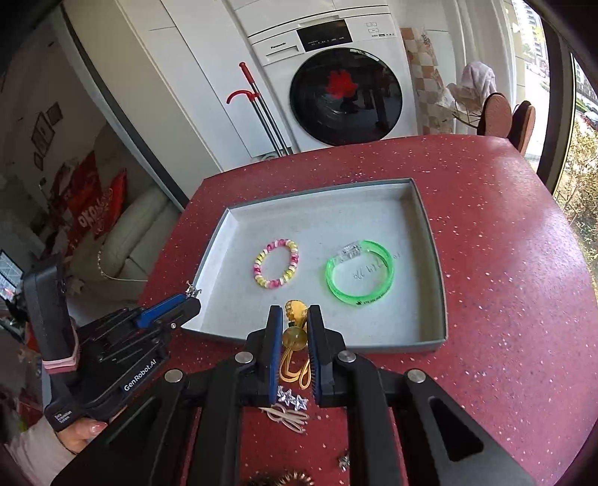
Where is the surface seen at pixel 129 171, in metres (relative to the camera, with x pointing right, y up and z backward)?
(-1.003, 0.514, -1.078)

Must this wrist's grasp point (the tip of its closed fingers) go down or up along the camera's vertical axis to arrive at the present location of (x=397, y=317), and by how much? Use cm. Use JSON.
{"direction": "down", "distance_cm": 2.5}

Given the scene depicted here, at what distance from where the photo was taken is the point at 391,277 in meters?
0.222

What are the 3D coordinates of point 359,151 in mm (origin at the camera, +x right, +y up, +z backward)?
(127, 198, -396)

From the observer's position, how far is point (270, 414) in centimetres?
18.9

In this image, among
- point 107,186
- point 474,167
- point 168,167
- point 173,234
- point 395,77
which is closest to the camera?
point 474,167

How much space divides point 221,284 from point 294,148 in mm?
951

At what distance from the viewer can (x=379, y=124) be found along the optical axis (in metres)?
0.870

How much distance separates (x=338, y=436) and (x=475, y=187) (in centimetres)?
36.7

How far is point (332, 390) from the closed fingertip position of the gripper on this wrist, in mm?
67

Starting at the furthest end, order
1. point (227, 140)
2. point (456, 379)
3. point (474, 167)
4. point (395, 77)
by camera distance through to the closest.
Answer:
point (227, 140) > point (395, 77) > point (474, 167) > point (456, 379)

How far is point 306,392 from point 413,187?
0.268 metres

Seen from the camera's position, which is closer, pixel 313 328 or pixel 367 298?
pixel 313 328

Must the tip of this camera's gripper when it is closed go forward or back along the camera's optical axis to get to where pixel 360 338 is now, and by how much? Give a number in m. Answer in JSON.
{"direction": "forward", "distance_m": 0.077}

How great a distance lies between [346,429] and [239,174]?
516mm

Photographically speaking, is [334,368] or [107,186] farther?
[107,186]

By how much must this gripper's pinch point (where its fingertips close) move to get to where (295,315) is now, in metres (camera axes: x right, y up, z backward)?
(0.001, 0.004, 0.009)

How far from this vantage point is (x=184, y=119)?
0.679 meters

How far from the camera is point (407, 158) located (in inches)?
13.33

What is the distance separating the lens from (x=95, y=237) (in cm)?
108.7

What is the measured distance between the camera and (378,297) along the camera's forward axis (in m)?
0.218

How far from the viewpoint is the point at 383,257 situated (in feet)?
0.796

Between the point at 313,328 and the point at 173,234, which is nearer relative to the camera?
the point at 313,328

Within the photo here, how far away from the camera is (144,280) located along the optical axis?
2.981 ft

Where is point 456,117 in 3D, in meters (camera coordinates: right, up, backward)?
(0.571, 0.480, -0.541)

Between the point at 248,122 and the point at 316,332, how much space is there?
45.07 inches

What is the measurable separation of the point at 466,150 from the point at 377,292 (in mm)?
339
